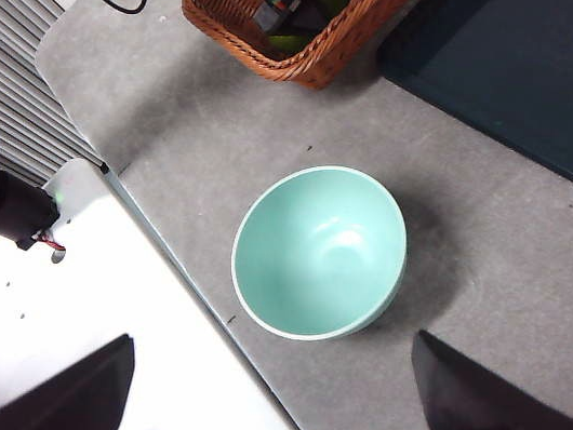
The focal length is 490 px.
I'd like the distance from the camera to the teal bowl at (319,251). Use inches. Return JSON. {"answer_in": 14.6}
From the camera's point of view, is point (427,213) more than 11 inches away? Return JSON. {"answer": true}
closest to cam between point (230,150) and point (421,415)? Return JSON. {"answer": "point (421,415)"}
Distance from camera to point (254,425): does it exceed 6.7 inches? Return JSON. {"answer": true}
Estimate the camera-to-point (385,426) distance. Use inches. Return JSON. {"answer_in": 12.0}
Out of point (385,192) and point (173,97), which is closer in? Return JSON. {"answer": "point (385,192)"}
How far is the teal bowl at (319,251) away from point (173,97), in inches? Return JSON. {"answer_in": 10.3}
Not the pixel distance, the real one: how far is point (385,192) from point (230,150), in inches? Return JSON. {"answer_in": 7.6}
